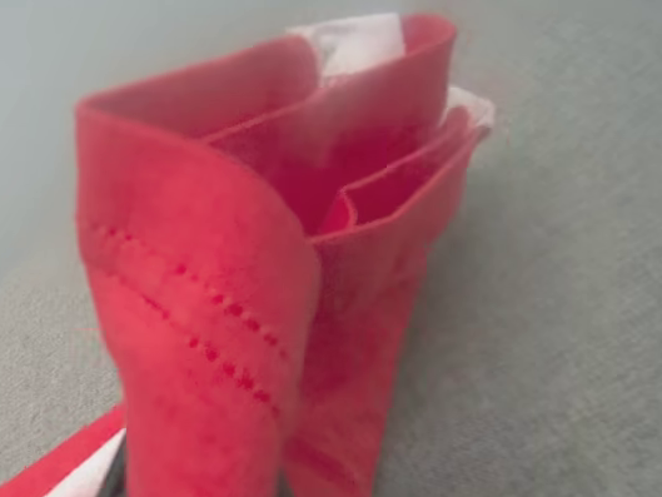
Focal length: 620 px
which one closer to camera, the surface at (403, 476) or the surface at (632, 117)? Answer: the surface at (403, 476)
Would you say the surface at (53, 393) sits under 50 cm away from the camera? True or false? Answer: true
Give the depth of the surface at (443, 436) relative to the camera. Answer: approx. 12.9 cm
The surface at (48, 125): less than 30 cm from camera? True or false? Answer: false
